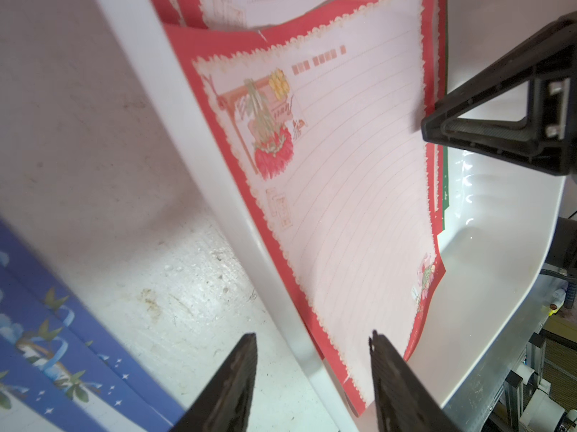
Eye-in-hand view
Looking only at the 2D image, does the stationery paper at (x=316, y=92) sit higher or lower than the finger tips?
higher
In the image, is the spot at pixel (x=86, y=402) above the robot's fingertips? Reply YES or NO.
NO
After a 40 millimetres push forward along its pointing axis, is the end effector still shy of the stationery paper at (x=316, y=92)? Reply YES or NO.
YES
